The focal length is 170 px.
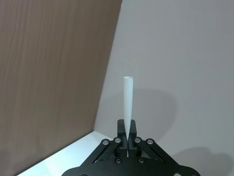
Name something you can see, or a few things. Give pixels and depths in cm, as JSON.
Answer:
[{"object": "straw", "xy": [128, 99], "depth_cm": 16.4}]

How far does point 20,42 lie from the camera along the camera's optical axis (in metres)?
0.39

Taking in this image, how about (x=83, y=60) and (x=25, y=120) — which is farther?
(x=83, y=60)

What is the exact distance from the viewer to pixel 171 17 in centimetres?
58.3

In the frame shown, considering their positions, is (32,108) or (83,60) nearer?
(32,108)

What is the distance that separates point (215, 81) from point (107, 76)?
420 mm

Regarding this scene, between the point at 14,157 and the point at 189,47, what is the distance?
639 mm

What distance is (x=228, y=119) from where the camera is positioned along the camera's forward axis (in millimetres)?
533

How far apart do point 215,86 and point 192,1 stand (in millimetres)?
287

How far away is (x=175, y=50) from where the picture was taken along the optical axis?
1.936ft

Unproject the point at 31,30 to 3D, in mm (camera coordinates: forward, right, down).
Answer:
(406, -206, -137)

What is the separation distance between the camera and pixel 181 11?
565mm

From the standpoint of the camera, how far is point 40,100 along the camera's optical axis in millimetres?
503

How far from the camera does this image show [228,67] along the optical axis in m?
0.51

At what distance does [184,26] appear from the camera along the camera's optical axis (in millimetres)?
566

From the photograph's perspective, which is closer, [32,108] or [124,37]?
[32,108]

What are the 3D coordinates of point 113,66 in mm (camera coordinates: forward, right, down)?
(730, -13, -93)

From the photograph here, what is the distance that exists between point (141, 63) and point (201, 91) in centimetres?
23.8
